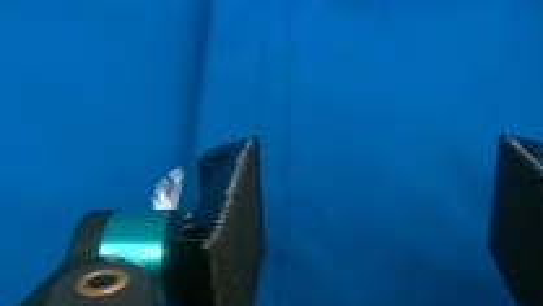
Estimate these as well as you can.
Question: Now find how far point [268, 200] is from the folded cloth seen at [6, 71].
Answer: approximately 8.2 cm

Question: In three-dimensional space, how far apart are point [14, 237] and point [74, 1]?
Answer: approximately 6.6 cm

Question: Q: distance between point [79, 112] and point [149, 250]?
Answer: approximately 7.4 cm

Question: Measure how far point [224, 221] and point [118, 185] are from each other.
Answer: approximately 5.8 cm

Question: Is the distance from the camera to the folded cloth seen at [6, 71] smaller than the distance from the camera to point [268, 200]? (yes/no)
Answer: no

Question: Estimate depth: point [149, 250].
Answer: approximately 7.9 cm

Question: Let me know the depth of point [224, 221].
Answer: approximately 7.9 cm

